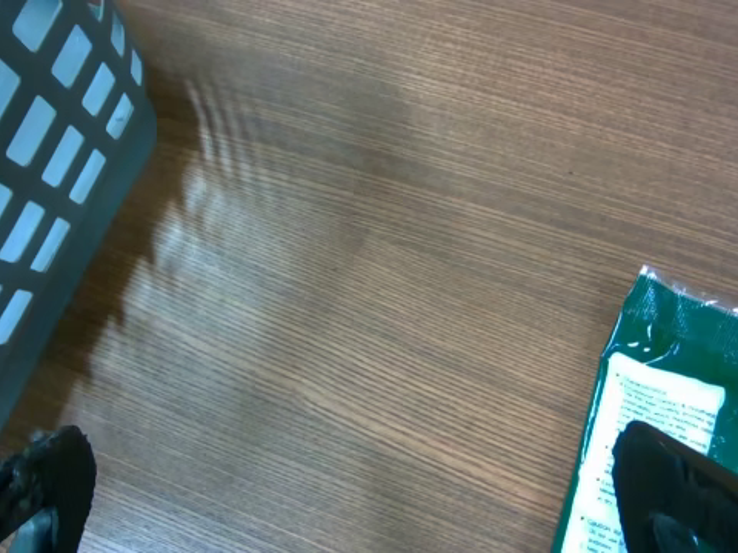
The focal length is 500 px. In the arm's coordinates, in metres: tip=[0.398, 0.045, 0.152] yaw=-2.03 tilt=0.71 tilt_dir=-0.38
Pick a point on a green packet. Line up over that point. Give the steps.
Green packet: at (717, 374)
Going straight down, the gripper lands at: (374, 425)
Offset right in the picture ≈ 0.164 m
Offset up in the picture ≈ 0.025 m
Picture right, in the arm's axes = (cos(yaw), sin(yaw)) = (cos(-2.03), sin(-2.03)) = (-0.443, -0.896)
Picture up, in the arm's axes = (-sin(yaw), cos(yaw)) = (0.896, -0.443)
Move = offset right × picture right + offset up × picture up = 0.164 × (-0.443, -0.896) + 0.025 × (0.896, -0.443) = (-0.050, -0.158) m
Target = tip + move = (0.398, 0.045) + (-0.050, -0.158) = (0.348, -0.113) m
Length of the move = √((-0.050)² + (-0.158)²) = 0.166 m
Lined up to begin with (within 0.02 m)? 0.166 ≥ 0.02, so no
